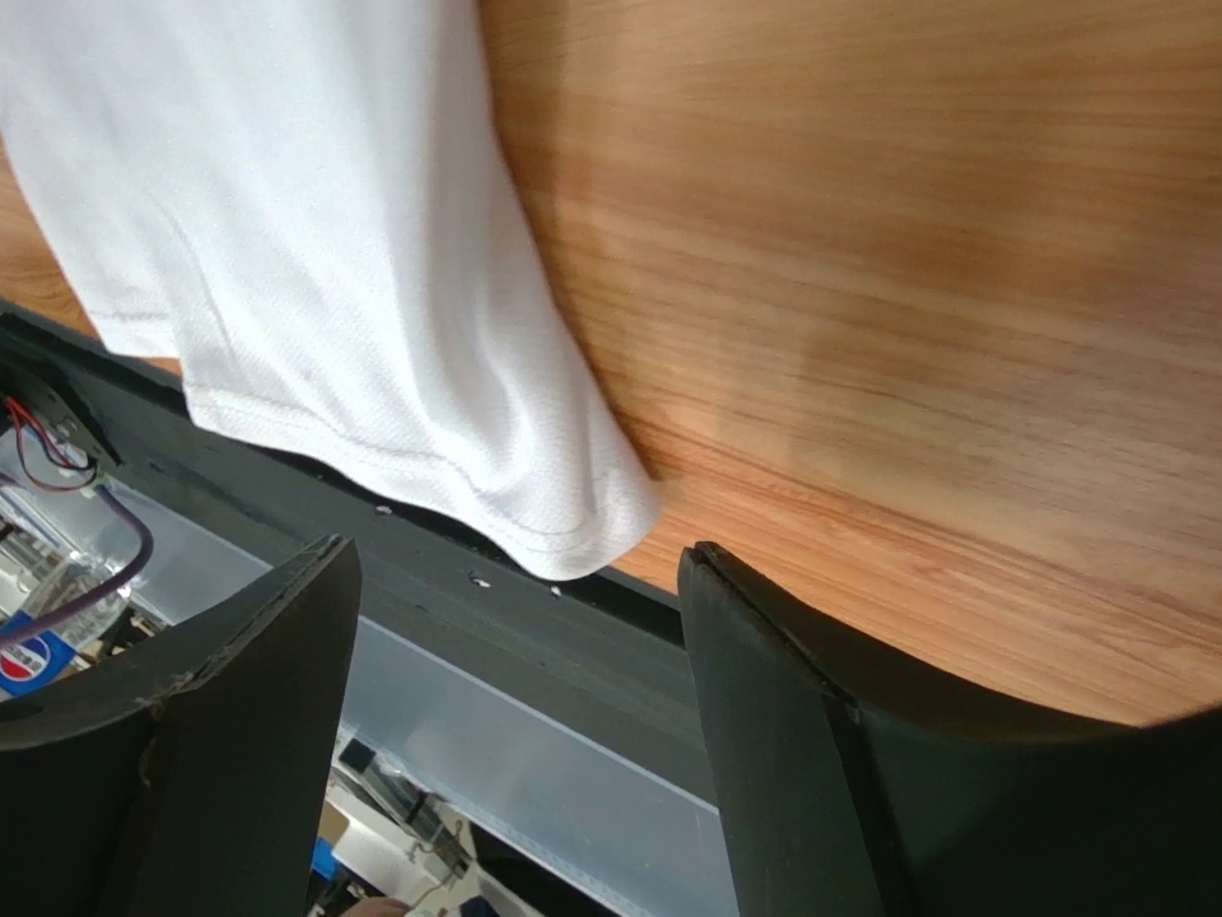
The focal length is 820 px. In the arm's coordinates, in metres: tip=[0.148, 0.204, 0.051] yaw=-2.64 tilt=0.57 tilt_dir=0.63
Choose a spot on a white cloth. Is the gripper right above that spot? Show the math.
White cloth: pixel (248, 138)
Spot straight below the gripper: (595, 439)
Error right in the picture ≈ -0.084 m
Error up in the picture ≈ 0.037 m
Picture right, in the arm's axes = (cos(yaw), sin(yaw)) = (cos(-2.64), sin(-2.64)) = (-0.877, -0.481)
Picture up, in the arm's axes = (-sin(yaw), cos(yaw)) = (0.481, -0.877)
Move = error right × picture right + error up × picture up = -0.084 × (-0.877, -0.481) + 0.037 × (0.481, -0.877) = (0.091, 0.008) m
Target = tip + move = (0.148, 0.204) + (0.091, 0.008) = (0.239, 0.212) m
Distance to move = √(0.091² + 0.008²) = 0.091 m
Lined up (within 0.02 m)? 0.091 ≥ 0.02, so no
